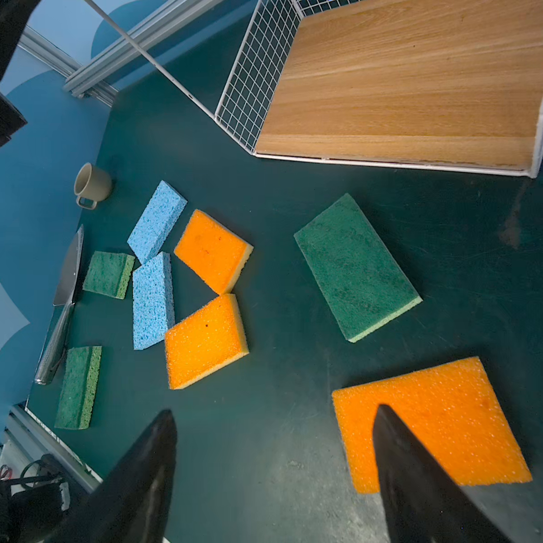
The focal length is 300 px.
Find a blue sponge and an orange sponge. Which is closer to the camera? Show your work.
Blue sponge: pixel (164, 208), depth: about 50.0 cm
Orange sponge: pixel (216, 253), depth: about 39.6 cm
Compare the depths: 39.6 < 50.0
Answer: orange sponge
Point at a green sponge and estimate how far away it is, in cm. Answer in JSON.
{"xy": [83, 357], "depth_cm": 51.6}
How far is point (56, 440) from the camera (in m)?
0.536
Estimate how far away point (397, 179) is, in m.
0.300
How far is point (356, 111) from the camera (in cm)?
33.4
